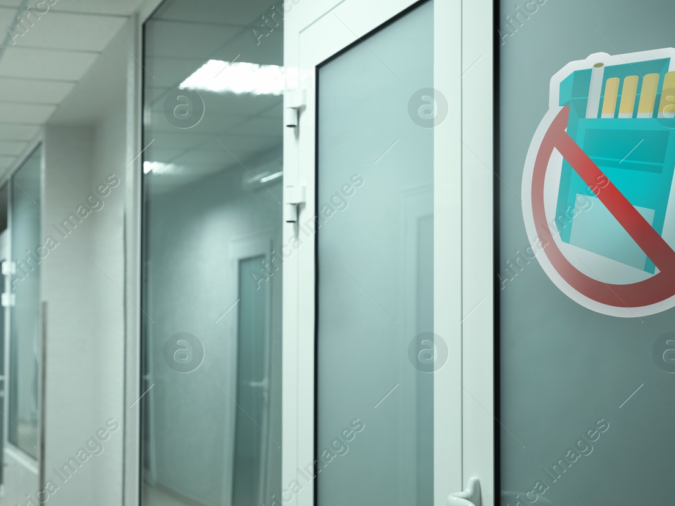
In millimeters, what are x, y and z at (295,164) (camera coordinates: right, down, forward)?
(-117, -243, 2386)

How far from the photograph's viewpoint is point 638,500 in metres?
1.26

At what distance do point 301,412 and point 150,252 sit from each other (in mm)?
1809

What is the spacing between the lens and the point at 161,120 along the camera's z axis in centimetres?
373

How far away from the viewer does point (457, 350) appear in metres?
1.66

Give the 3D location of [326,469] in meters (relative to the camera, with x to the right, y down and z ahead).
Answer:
(-0.03, 0.54, 2.18)

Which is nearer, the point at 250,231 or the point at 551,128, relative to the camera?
the point at 551,128

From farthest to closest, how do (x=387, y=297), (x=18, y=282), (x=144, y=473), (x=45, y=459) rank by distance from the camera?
(x=18, y=282) → (x=45, y=459) → (x=144, y=473) → (x=387, y=297)

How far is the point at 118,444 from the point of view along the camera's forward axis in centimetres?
528

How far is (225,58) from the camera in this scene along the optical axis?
9.86ft

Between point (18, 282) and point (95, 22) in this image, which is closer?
point (95, 22)

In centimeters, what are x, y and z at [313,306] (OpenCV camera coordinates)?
(-6, 14, 225)

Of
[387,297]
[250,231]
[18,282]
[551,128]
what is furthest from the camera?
[18,282]

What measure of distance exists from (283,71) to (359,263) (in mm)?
773

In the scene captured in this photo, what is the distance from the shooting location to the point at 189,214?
338 cm

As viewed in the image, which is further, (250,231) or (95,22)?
(95,22)

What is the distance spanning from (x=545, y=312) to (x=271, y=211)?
50.8 inches

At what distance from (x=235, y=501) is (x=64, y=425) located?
11.7ft

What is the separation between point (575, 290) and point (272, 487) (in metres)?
1.43

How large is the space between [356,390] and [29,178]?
5572 mm

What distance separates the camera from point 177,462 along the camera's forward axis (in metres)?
3.49

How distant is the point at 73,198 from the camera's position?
20.6ft

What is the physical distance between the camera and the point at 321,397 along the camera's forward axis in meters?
2.23
